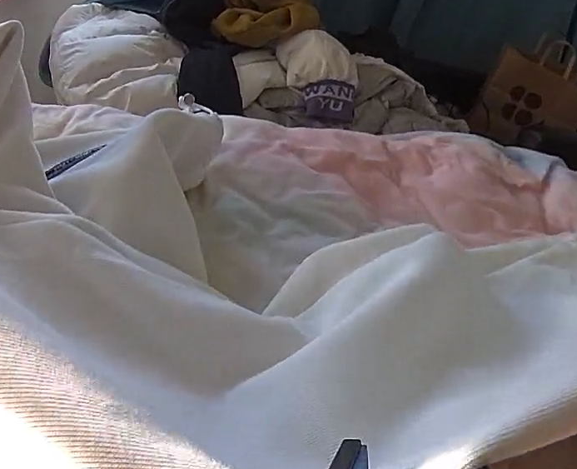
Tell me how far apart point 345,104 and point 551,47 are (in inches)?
31.05

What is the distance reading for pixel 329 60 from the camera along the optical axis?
1.20 m

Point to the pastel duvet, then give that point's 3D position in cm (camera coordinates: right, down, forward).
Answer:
(490, 179), at (22.1, -6.4, 66.3)

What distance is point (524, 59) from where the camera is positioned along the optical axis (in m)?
1.63

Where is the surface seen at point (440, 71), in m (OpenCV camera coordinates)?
(0.430, -0.489, 1.759)

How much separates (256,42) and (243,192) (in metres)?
0.78

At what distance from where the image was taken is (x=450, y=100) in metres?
1.79

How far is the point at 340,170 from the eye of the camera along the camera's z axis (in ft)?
2.00

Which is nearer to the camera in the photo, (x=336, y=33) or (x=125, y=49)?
(x=125, y=49)

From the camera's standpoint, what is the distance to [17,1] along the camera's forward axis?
138.9 cm

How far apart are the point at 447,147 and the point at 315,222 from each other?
0.28m

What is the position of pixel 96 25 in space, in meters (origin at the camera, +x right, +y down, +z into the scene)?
(-0.410, -0.435, 1.205)

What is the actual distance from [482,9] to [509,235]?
56.36 inches

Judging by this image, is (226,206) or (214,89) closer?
(226,206)

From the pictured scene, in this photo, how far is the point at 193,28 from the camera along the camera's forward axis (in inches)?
48.97

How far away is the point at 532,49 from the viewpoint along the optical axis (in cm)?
188.1

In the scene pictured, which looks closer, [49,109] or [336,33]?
[49,109]

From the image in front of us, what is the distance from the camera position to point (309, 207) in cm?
52.9
